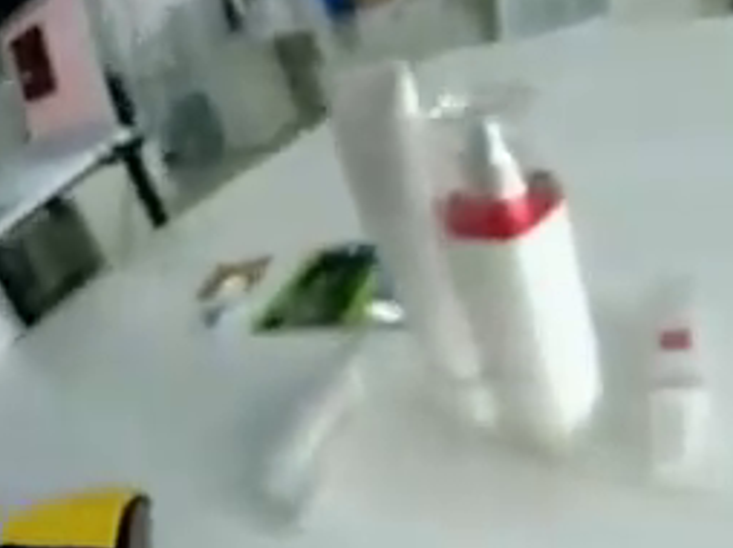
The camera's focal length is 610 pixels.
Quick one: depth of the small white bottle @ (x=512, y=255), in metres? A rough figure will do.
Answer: That's 0.22 metres.
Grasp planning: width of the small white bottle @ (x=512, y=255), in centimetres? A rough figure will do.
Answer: 5 centimetres or so.
